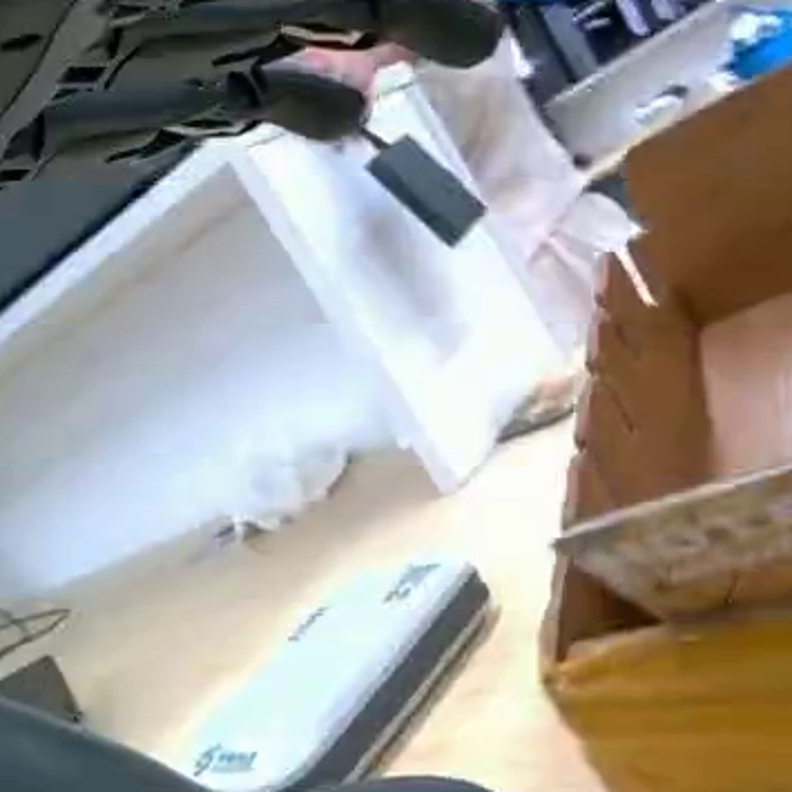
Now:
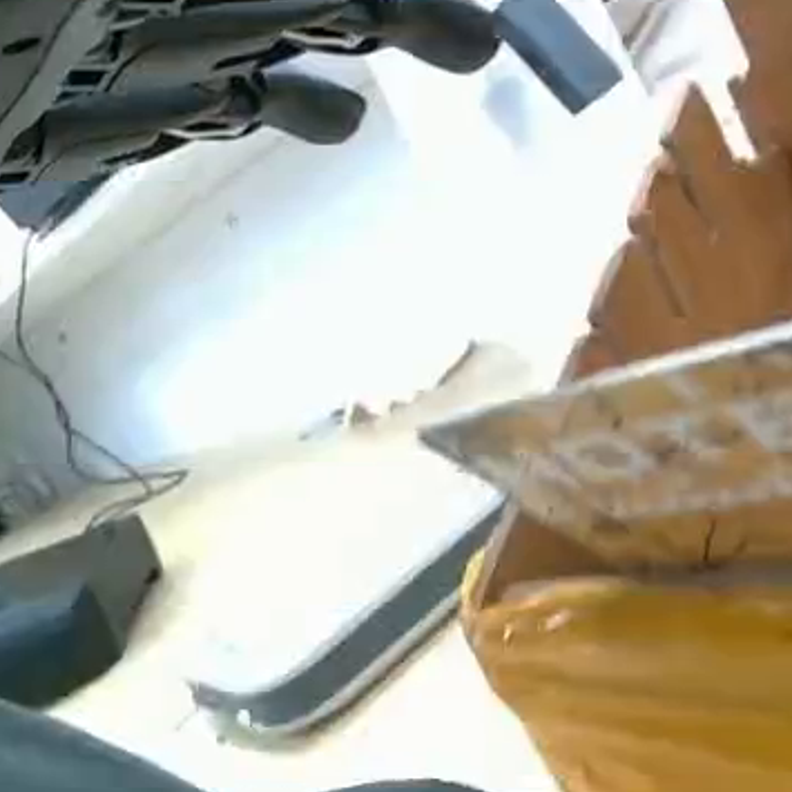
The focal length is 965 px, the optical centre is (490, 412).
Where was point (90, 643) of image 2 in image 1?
hidden
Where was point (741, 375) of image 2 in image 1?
[774, 486]
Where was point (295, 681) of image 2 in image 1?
[306, 773]
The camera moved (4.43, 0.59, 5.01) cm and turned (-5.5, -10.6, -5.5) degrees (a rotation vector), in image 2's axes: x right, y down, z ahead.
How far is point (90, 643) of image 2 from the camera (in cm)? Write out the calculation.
Same point in image 1: hidden, so can't triangulate
Depth by eye ≈ 40.3 cm
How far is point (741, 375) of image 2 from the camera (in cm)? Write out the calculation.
Same point in image 1: (774, 486)
Lens distortion: small
With the camera's turn undone = (774, 486) rotated by (5.5, 10.6, 5.5) degrees = (975, 433)
Disparity in x = 975 - 741 = 234 px
Pixels from centre = 975 - 490 = 485 px
Depth = (focal length · move right - pixels from centre · move ahead) / disparity = (965 · 4.43 - 485 · 5.01) / 234 = (4274.95 - 2429.85) / 234 = 1845.1 / 234 = 7.9 cm
